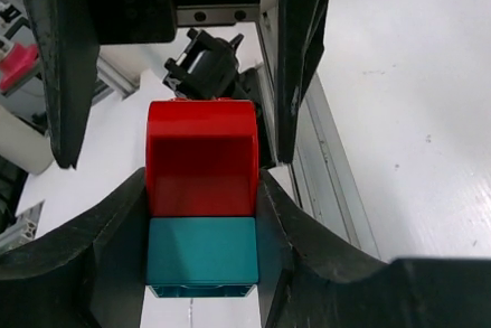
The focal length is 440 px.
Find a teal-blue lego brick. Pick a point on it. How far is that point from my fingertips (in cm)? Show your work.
Where the fingertips would meet: pixel (203, 177), depth ≈ 14.9 cm
Teal-blue lego brick: pixel (200, 258), depth ≈ 12.2 cm
Forward = object depth - fingertip depth = 12.2 - 14.9 = -2.7 cm
Right of the fingertips ≈ 0.0 cm
Down from the fingertips ≈ 1.9 cm
Straight-line distance = √(forward² + right² + down²) = √((-2.7)² + 0.0² + 1.9²) = 3.3 cm
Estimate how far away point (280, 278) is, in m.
0.08
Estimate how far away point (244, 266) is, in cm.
12.1
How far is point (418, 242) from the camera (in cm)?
37.8
